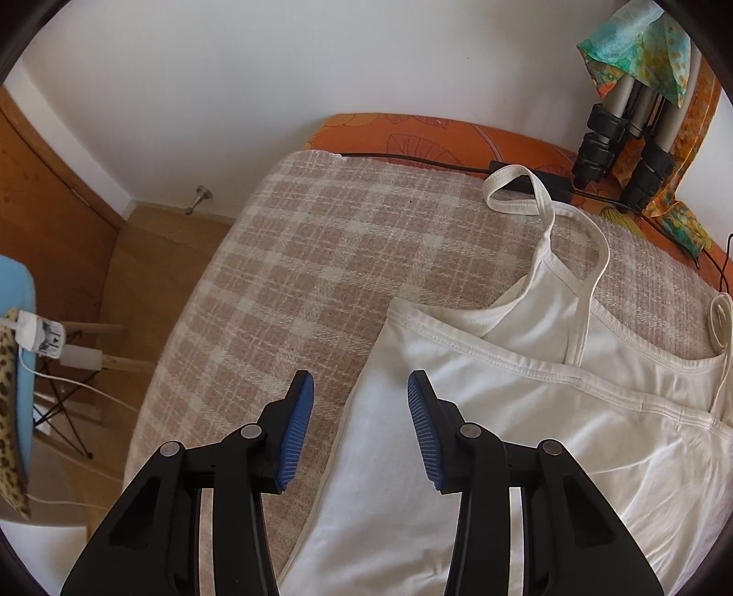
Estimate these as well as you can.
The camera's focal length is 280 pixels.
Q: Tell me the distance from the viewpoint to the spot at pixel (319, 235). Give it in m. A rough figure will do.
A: 0.19
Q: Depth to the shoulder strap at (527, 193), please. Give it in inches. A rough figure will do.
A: 7
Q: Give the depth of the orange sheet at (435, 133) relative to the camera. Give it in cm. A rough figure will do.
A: 22
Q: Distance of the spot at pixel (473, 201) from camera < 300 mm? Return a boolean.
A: True
